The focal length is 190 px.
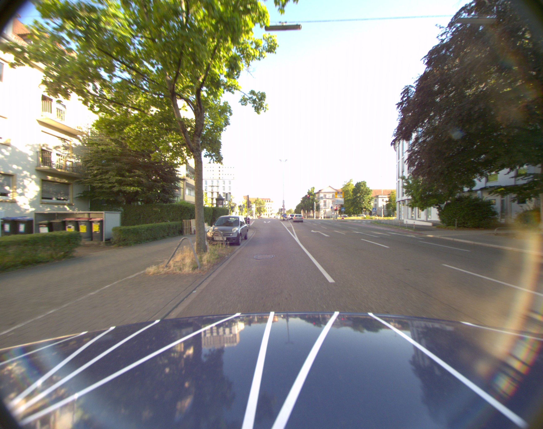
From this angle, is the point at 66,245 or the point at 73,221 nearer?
the point at 66,245

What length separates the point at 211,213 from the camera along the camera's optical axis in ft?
64.1

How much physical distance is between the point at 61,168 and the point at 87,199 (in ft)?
8.05

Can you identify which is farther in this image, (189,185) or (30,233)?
(189,185)

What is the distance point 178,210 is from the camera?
14437 millimetres

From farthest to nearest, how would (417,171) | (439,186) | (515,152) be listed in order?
1. (417,171)
2. (439,186)
3. (515,152)

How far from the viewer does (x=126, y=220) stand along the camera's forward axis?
46.5ft

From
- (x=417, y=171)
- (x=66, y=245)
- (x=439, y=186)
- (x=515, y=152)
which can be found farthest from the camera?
(x=417, y=171)

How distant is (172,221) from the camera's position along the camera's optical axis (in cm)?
1456

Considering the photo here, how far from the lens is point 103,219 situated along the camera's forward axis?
8.53 metres

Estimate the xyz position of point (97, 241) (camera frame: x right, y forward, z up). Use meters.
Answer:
(-7.77, 8.47, -1.12)

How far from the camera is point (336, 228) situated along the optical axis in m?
21.9

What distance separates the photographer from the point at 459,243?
37.9 feet

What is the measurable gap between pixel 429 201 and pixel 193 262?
2419cm

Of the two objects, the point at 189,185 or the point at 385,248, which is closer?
the point at 385,248

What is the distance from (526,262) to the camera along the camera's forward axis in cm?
706

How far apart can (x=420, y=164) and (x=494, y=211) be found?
8695 mm

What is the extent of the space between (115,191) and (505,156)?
75.3 ft

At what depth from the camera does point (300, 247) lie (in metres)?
9.35

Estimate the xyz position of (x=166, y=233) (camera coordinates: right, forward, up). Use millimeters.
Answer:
(-6647, 11899, -1080)

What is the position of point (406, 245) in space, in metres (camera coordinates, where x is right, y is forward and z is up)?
(7.00, 9.95, -1.52)

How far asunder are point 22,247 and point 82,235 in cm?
372

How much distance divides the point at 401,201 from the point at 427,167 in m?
24.1
